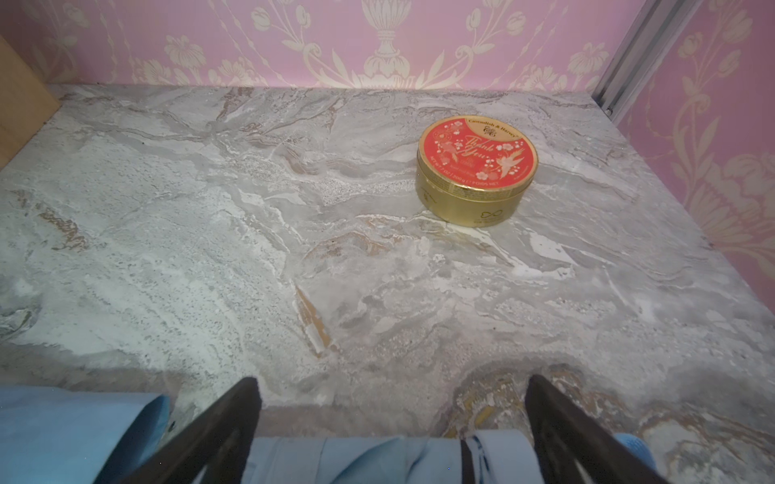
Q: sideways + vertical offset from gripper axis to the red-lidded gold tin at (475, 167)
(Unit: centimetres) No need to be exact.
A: right: 7 cm, up: 4 cm
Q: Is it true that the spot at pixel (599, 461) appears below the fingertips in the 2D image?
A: yes
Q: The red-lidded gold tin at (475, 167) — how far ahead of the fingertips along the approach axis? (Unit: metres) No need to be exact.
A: approx. 0.15 m
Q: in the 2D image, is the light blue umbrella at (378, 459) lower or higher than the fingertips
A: lower
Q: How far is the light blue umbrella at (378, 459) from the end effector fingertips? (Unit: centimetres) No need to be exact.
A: approx. 3 cm
